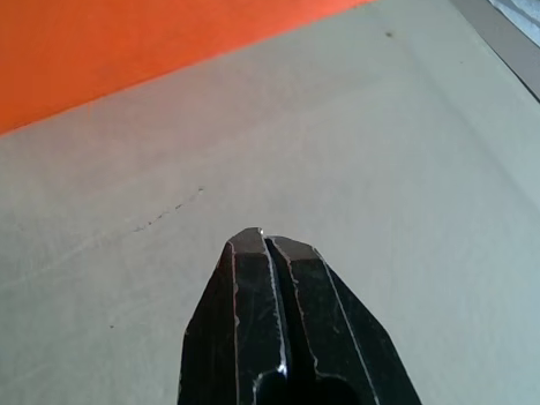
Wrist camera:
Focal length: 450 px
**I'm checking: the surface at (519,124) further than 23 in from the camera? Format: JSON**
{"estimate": false}

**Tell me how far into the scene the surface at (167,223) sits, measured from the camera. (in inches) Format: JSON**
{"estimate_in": 6.3}

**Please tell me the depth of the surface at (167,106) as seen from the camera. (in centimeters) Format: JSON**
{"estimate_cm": 18.0}

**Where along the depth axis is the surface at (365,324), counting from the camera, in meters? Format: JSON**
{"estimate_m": 0.069}

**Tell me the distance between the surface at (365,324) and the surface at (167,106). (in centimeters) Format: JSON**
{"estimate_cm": 13.6}

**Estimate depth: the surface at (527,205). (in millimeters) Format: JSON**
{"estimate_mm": 218}

